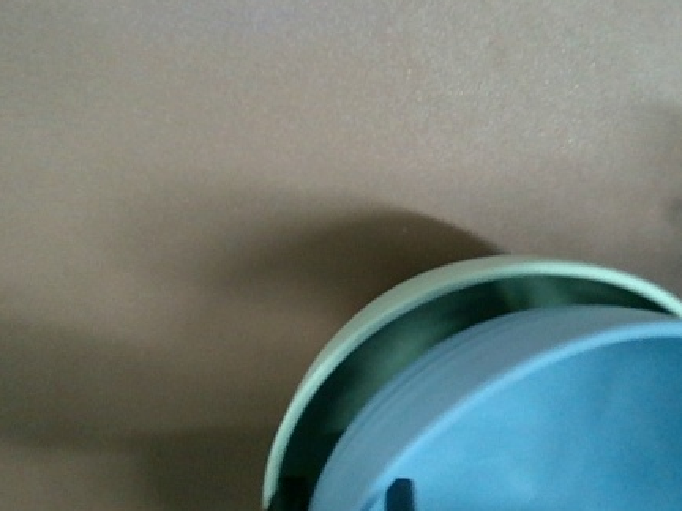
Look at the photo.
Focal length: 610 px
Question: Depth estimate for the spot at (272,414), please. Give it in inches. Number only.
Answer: 8.0

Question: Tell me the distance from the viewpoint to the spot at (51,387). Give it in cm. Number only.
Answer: 18.4

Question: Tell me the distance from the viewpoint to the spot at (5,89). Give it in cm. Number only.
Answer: 15.8

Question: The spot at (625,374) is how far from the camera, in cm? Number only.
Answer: 17.2

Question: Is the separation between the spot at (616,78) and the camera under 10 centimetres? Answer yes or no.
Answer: No.

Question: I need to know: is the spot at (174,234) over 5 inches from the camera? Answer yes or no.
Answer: Yes.

